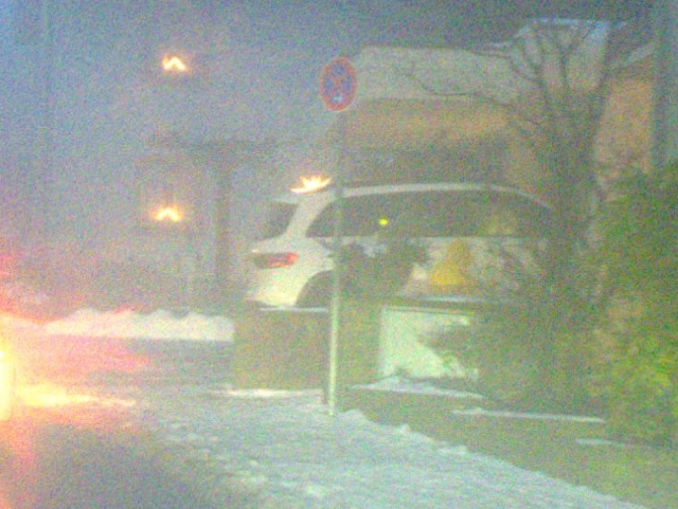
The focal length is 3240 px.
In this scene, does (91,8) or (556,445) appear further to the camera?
(91,8)

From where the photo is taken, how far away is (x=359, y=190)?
24.6 meters

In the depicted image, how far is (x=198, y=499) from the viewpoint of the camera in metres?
17.8

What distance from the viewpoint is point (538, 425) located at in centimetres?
2013

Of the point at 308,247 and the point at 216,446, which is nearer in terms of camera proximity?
the point at 216,446

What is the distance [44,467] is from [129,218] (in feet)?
130

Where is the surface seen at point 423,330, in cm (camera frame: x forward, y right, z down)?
(2528, 66, 58)

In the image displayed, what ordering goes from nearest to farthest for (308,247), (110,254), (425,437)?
(425,437), (308,247), (110,254)

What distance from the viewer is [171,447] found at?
2161cm

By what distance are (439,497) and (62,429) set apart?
329cm

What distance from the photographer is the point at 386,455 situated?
19771 millimetres

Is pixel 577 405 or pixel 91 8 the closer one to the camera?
pixel 577 405

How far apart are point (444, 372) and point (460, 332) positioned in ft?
1.10

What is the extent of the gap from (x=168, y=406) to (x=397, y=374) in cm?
182

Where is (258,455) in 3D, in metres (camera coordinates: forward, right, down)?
(19.57, -0.48, 1.20)

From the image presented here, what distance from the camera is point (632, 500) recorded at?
17.2 m

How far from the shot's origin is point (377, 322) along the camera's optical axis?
2527cm

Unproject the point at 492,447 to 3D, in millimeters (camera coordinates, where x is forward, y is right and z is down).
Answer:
(20941, 989, 1234)

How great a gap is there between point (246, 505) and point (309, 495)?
348 mm

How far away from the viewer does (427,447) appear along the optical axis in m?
21.2

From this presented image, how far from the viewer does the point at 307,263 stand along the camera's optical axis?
30262 millimetres

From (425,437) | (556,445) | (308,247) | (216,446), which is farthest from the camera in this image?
(308,247)

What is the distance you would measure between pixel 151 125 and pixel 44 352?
39.4 m
